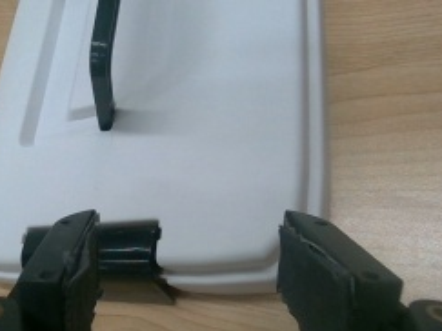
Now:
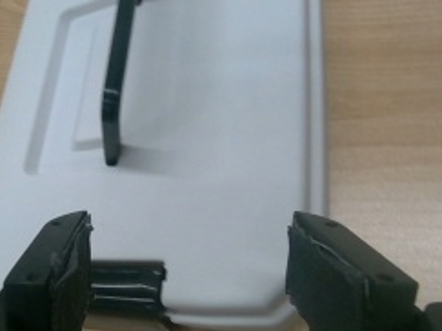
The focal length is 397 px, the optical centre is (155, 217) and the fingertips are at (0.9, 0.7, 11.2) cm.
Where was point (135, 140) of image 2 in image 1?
[128, 104]
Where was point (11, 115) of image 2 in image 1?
[8, 90]
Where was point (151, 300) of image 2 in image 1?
[146, 261]
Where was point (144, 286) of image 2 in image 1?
[139, 248]
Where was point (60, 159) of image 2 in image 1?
[56, 129]
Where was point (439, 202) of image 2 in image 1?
out of view
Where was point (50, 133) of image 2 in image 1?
[45, 106]
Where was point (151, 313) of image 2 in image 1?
[147, 275]
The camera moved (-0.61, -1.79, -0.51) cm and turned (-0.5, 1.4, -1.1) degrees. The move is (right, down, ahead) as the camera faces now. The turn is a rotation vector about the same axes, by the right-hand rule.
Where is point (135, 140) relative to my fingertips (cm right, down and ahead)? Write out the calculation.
Same point in image 1: (128, 104)
Lens distortion: small
With the camera's turn undone = (128, 104) rotated by (0.5, -1.4, 1.1) degrees = (120, 99)
Shift in y = 99 - 140 = -41 px
Pixels from centre = 99 - 217 = -118 px
Depth = (focal length * move down - pixels from centre * move ahead) / shift = (397 * (-1.79) - (-118) * (-0.51)) / (-41) = (-710.63 - 60.18) / (-41) = -770.81 / (-41) = 18.8 cm
Right of the camera = (x - centre x) * depth / focal length = (135 - 155) * 18.8 / 397 = -0.9 cm
Down from the camera = (y - centre y) * depth / focal length = (140 - 217) * 18.8 / 397 = -3.6 cm
Offset = (right, down, depth) - fingertips = (-0.9, -3.6, 18.8) - (0.9, 0.7, 11.2) = (-1.8, -4.3, 7.6) cm
Between the fingers? no
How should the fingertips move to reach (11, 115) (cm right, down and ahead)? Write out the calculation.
Same point in image 1: (8, 90)
Lens distortion: small
With the camera's turn undone = (8, 90) rotated by (0.5, -1.4, 1.1) degrees = (-1, 82)
Shift in y = 82 - 115 = -33 px
Pixels from centre = 82 - 217 = -135 px
Depth = (focal length * move down - pixels from centre * move ahead) / shift = (397 * (-1.79) - (-135) * (-0.51)) / (-33) = (-710.63 - 68.85) / (-33) = -779.48 / (-33) = 23.6 cm
Right of the camera = (x - centre x) * depth / focal length = (11 - 155) * 23.6 / 397 = -8.6 cm
Down from the camera = (y - centre y) * depth / focal length = (115 - 217) * 23.6 / 397 = -6.1 cm
Offset = (right, down, depth) - fingertips = (-8.6, -6.1, 23.6) - (0.9, 0.7, 11.2) = (-9.5, -6.8, 12.4) cm
Between the fingers? no
